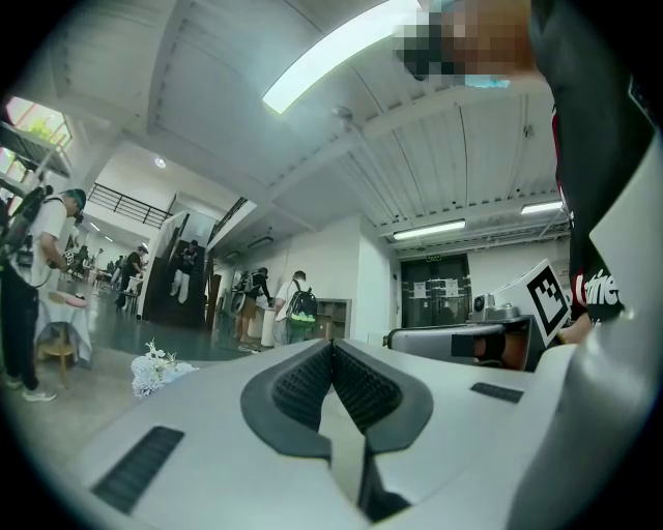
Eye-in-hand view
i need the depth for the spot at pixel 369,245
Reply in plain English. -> Judging by eye, the spot at pixel 369,245 is 2.99 meters from the camera.
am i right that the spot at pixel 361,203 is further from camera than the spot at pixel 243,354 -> yes
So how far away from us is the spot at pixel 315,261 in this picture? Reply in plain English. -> From the viewpoint of this photo, the spot at pixel 315,261 is 3.13 meters away.
